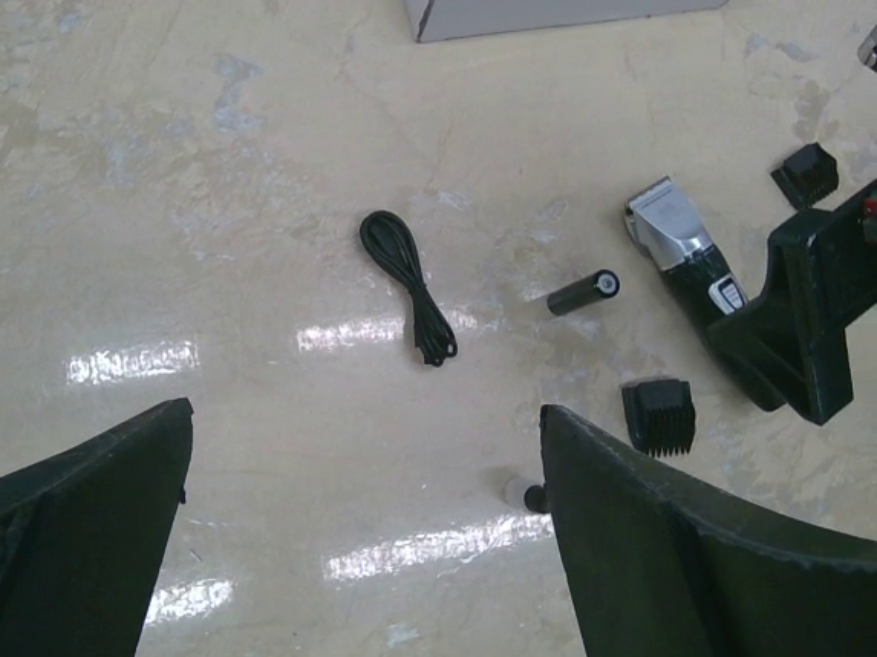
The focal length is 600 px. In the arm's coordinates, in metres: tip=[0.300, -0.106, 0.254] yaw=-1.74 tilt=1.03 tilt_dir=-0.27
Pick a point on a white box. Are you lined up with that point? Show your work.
White box: pixel (443, 11)
Going straight down, the gripper lands at: (319, 417)
Gap right in the picture ≈ 0.075 m
Gap up in the picture ≈ 0.273 m
Picture right, in the arm's axes = (cos(yaw), sin(yaw)) = (cos(-1.74), sin(-1.74)) = (-0.168, -0.986)
Picture up, in the arm's axes = (-sin(yaw), cos(yaw)) = (0.986, -0.168)
Move = gap right × picture right + gap up × picture up = 0.075 × (-0.168, -0.986) + 0.273 × (0.986, -0.168) = (0.257, -0.120) m
Target = tip + move = (0.300, -0.106) + (0.257, -0.120) = (0.557, -0.226) m
Distance to move = √(0.257² + (-0.120)²) = 0.284 m
Lined up (within 0.02 m)? 0.284 ≥ 0.02, so no
